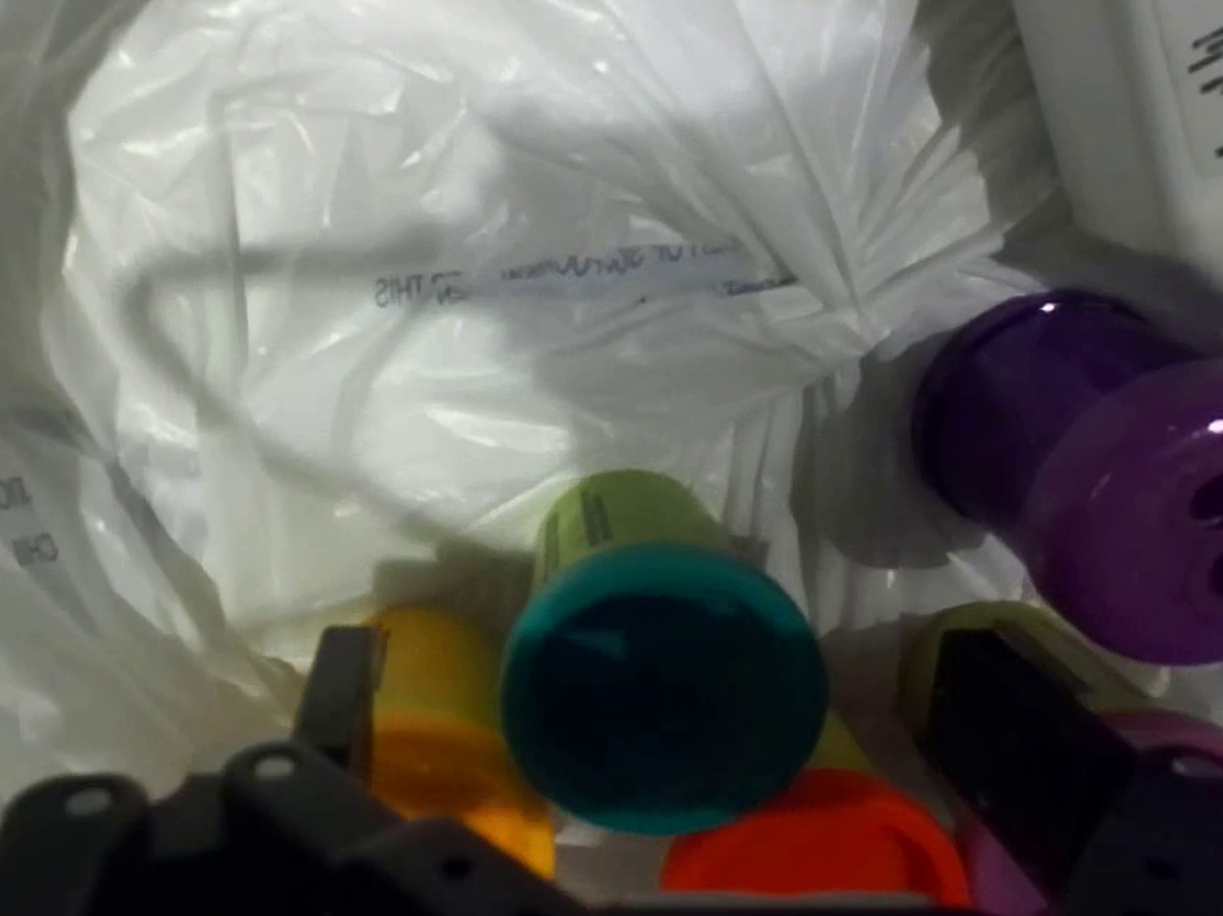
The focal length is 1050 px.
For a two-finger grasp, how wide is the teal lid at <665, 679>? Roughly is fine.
5 centimetres

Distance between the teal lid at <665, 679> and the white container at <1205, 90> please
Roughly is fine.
11 centimetres

